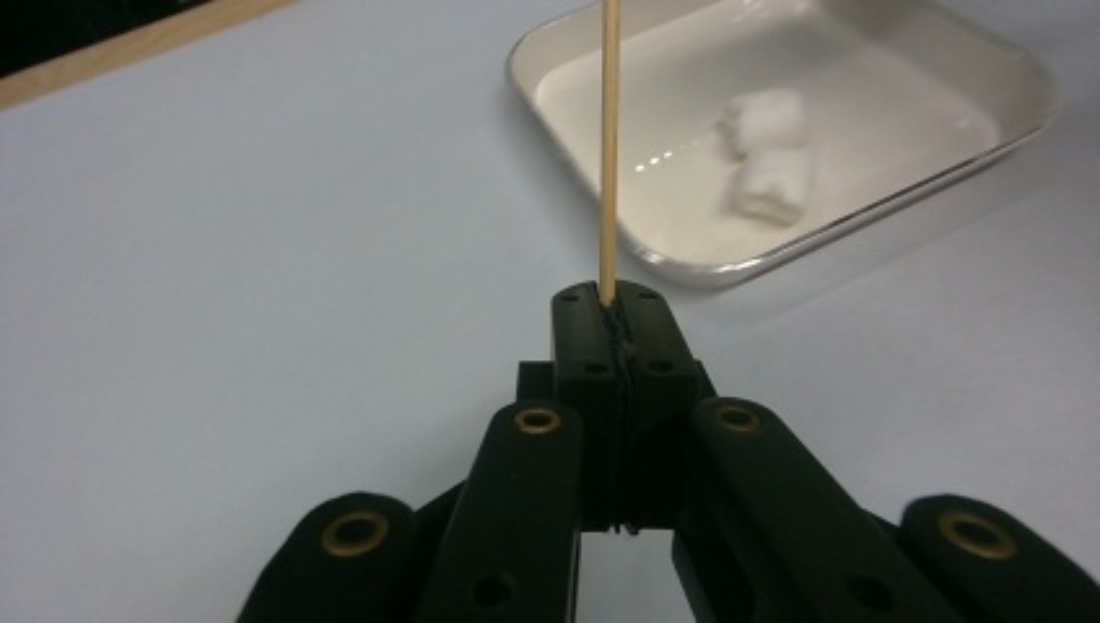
Looking at the white marshmallow @ <777, 172>, how wide is it?
A. 0.01 m
B. 0.02 m
Answer: B. 0.02 m
How far does the camera sit from the white marshmallow @ <777, 172>?
A. 0.03 m
B. 0.18 m
C. 0.10 m
D. 0.06 m
Answer: B. 0.18 m
What is the distance between the camera and the white tray?
A. 0.42 m
B. 0.21 m
Answer: B. 0.21 m
